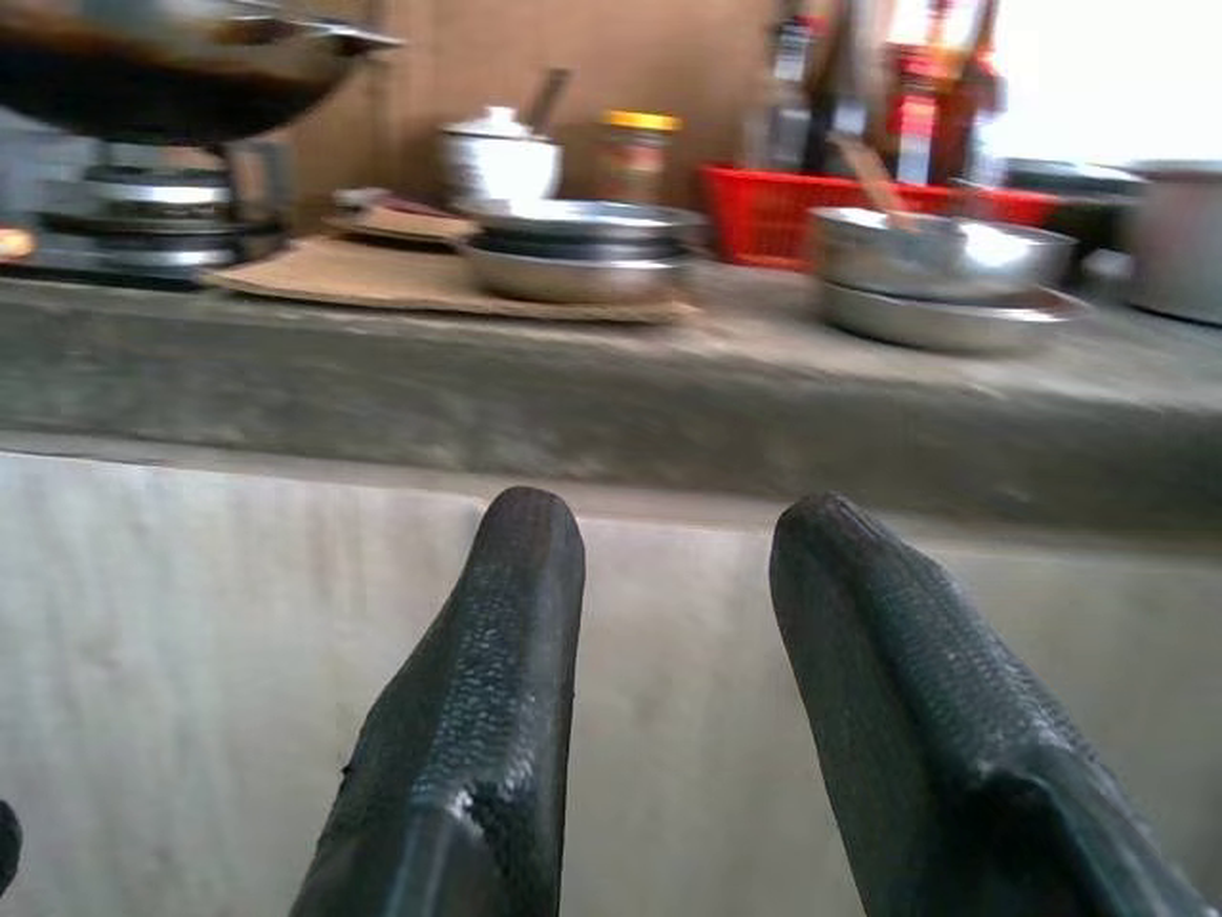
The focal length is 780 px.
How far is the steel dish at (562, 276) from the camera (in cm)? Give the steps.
Real span ≈ 12.9 cm
Endpoints: (474, 271), (680, 284)
Apparent span = √((680 - 474)² + (284 - 271)²) = 206 px
Depth = focal length · real span / apparent span = 780 · 12.9 / 206 = 48.8 cm
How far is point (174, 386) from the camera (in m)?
0.445
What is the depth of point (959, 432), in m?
0.440
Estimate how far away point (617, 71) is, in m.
0.870
